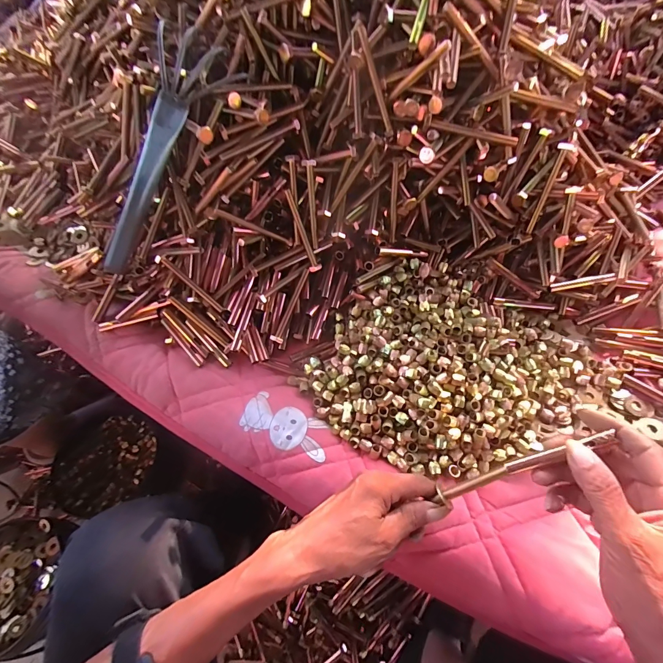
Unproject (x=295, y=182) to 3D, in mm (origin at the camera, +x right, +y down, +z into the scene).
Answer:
(-45, -185, 432)

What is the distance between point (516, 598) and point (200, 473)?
0.695 meters

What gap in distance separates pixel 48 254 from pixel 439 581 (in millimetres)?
706

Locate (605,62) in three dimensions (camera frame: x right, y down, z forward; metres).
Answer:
(0.478, -0.468, 0.604)

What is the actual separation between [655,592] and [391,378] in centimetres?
25.2

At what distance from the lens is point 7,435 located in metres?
0.549

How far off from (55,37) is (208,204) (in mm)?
553

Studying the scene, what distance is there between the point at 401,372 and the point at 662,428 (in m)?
0.289

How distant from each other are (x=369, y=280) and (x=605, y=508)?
1.061ft

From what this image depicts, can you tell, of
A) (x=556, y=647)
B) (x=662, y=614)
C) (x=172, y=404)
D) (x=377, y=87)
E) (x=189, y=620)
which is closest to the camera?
(x=662, y=614)

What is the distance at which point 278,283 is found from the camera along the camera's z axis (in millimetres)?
461

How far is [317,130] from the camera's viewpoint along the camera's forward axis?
447mm

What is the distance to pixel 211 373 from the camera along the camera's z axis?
44.4 cm

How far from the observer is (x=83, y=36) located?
61.1 cm

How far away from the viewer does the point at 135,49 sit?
1.508ft

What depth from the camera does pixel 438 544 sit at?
338 mm

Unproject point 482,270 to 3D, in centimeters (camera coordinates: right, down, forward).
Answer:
(20.7, -8.4, 47.6)

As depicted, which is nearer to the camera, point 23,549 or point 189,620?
point 189,620

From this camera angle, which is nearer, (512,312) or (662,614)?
(662,614)

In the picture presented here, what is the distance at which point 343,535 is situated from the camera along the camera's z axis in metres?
0.271

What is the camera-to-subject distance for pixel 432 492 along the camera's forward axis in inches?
12.11

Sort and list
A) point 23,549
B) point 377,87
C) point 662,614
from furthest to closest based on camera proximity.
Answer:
point 23,549 → point 377,87 → point 662,614

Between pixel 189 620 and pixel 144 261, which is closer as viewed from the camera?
pixel 189 620
